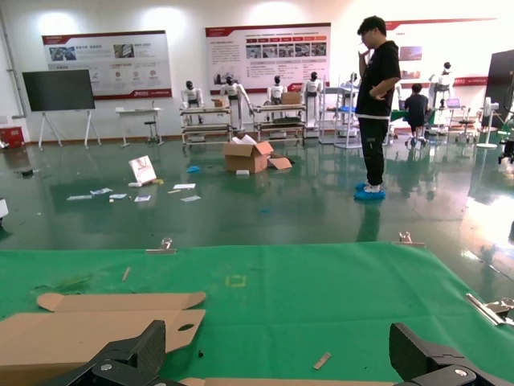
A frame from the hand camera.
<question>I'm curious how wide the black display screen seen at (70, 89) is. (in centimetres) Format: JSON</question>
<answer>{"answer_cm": 80.9}</answer>
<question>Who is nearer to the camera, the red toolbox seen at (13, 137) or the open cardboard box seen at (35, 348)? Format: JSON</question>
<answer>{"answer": "open cardboard box"}</answer>
